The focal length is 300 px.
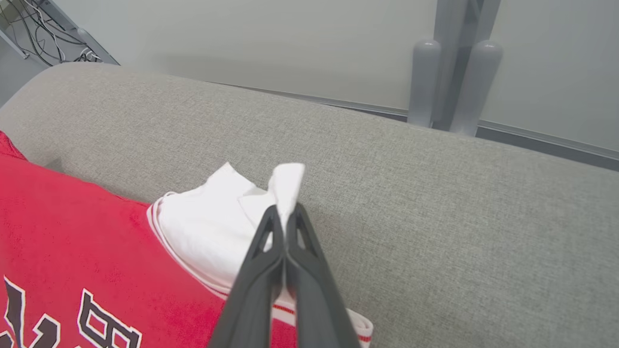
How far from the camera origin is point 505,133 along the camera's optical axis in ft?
1.592

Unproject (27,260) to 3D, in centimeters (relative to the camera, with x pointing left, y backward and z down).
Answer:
(25.1, -22.8, 7.7)

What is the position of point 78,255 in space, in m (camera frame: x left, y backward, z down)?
(0.193, -0.221, 0.068)

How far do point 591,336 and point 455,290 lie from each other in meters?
0.065

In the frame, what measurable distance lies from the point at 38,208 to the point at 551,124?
65.4 cm

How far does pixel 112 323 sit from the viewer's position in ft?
0.621

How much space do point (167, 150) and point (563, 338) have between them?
12.51 inches

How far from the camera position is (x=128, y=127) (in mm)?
317

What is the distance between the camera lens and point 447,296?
170 mm

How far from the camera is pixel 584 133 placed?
0.444 meters

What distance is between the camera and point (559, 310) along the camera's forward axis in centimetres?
15.8

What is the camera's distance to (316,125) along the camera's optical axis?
261 millimetres

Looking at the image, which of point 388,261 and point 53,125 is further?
point 53,125

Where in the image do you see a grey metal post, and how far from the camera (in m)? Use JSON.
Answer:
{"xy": [455, 67], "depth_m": 0.450}

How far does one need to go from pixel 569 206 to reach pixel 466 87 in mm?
321

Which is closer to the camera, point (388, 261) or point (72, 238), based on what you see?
point (388, 261)

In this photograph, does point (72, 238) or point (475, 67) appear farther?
point (475, 67)

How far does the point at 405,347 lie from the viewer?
160mm
